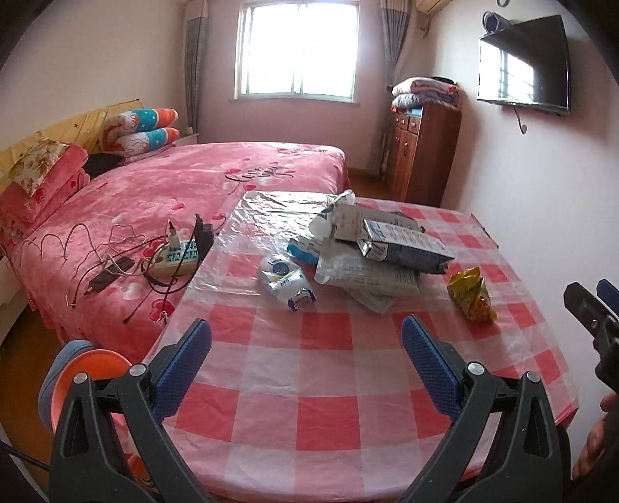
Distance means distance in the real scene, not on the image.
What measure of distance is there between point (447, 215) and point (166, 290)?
691 millimetres

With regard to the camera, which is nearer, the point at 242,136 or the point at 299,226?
the point at 299,226

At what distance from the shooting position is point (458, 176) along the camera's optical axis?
1319 millimetres

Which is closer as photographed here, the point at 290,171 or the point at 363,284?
the point at 363,284

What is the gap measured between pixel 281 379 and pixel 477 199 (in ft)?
4.588

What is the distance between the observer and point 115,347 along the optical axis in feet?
1.091

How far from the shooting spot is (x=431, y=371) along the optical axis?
76mm

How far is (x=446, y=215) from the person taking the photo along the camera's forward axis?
54.6cm

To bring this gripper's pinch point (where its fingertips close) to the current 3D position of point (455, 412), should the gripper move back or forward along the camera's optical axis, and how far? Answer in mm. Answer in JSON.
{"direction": "back", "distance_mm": 78}

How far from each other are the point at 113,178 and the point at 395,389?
5.610 ft

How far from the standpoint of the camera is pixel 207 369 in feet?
0.694

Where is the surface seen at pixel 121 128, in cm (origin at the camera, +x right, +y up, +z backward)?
(-145.0, 97.8, -124.3)

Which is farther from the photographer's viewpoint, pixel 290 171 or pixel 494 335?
pixel 290 171

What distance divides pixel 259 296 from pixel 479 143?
1.481 m

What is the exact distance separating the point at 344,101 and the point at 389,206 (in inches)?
89.03

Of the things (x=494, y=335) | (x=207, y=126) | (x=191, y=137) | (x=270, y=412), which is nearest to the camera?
(x=270, y=412)

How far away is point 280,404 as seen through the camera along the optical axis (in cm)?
19.0

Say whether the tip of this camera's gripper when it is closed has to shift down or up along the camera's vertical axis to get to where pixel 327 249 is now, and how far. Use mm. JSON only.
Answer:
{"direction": "up", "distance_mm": 40}

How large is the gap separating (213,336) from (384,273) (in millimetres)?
217

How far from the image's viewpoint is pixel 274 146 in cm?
158.4

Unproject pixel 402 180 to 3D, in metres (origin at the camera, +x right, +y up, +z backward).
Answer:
(0.768, 0.580, -1.735)

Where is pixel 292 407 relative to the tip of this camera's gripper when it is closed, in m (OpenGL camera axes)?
(-0.012, -0.109, -0.058)

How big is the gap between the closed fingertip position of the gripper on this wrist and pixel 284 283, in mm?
167

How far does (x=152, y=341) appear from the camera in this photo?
1.070 feet

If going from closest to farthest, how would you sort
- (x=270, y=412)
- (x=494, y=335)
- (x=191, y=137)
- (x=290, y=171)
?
(x=270, y=412) → (x=494, y=335) → (x=290, y=171) → (x=191, y=137)

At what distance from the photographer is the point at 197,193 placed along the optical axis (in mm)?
836

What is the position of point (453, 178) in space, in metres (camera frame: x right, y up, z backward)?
(1.045, 0.532, -1.398)
